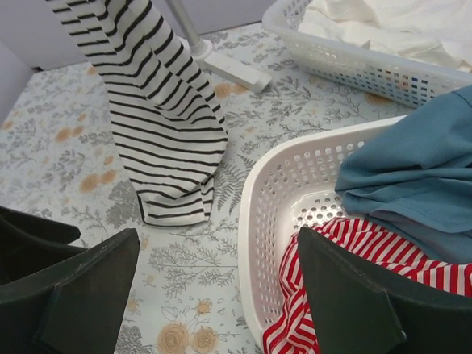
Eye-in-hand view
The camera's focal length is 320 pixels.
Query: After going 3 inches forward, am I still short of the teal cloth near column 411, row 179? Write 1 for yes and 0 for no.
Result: 1
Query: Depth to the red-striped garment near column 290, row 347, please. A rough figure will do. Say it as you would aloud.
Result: Ten inches
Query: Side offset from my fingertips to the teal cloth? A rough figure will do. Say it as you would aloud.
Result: Eight inches to the right
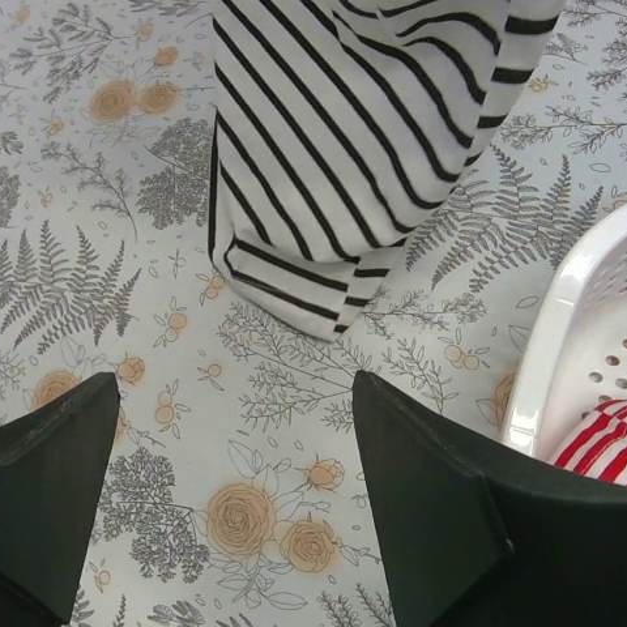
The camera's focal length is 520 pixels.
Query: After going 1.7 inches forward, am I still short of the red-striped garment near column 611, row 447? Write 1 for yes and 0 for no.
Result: 0
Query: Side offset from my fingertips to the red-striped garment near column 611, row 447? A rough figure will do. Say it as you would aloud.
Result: Six inches to the right
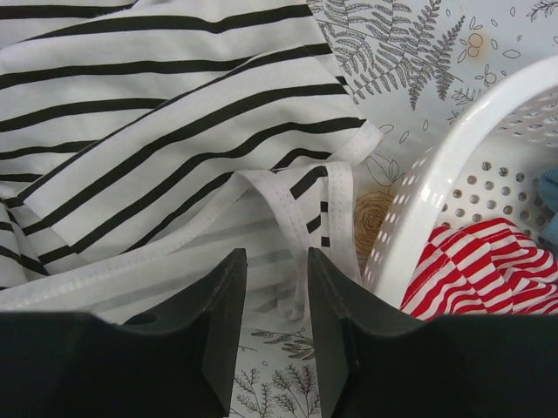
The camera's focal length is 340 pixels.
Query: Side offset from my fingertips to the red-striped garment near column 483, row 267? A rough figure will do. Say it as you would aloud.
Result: Four inches to the right
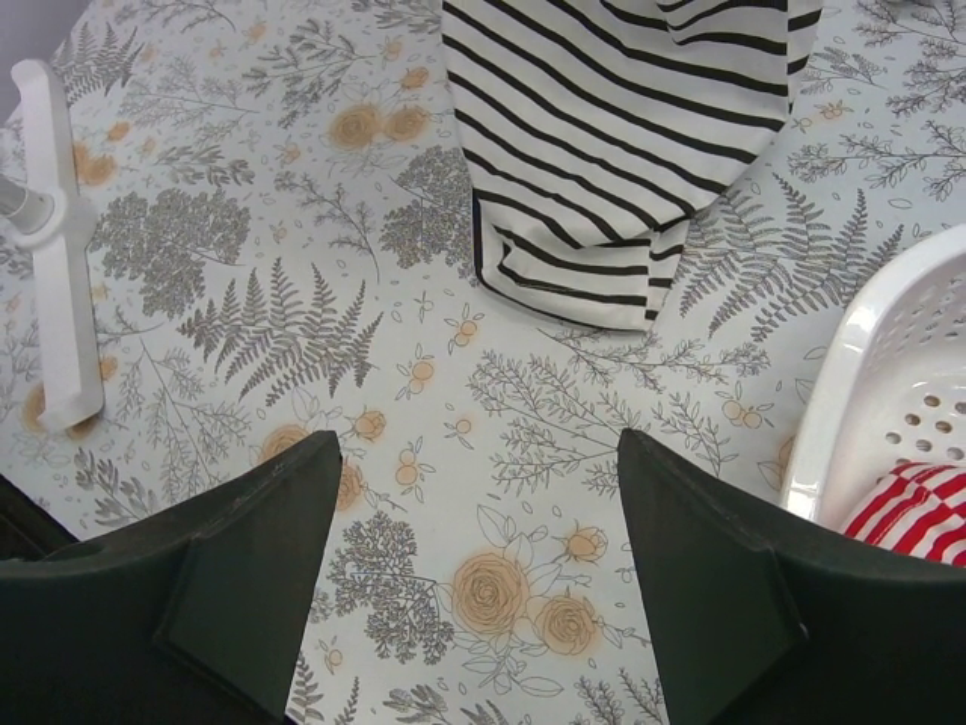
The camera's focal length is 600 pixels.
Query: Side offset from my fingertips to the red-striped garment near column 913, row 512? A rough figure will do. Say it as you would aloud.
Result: Seven inches to the right
